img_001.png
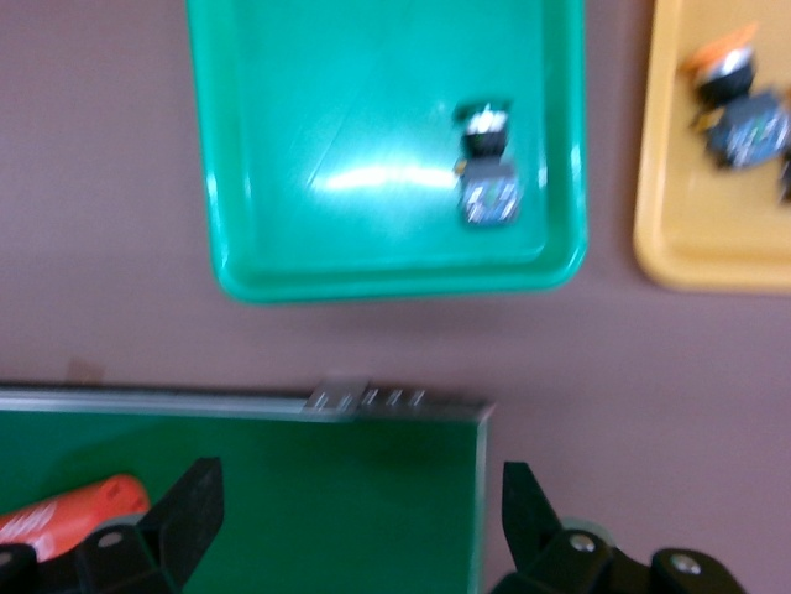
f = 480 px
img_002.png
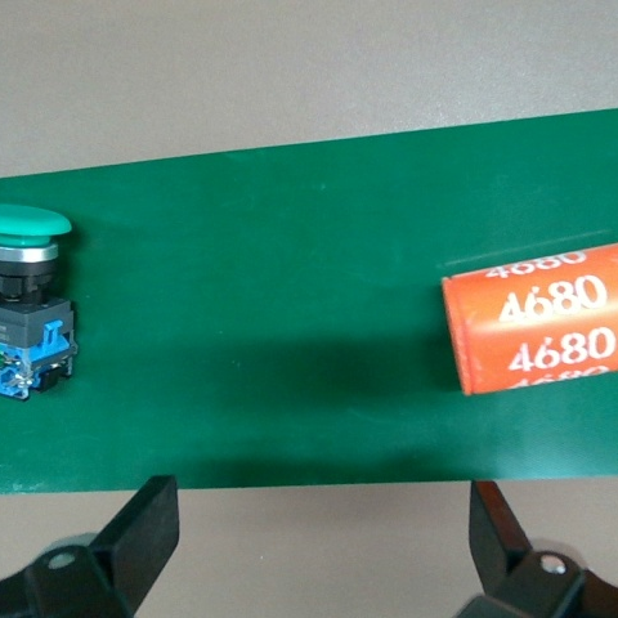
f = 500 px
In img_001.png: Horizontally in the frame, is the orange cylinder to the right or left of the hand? Left.
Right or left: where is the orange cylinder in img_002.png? Right.
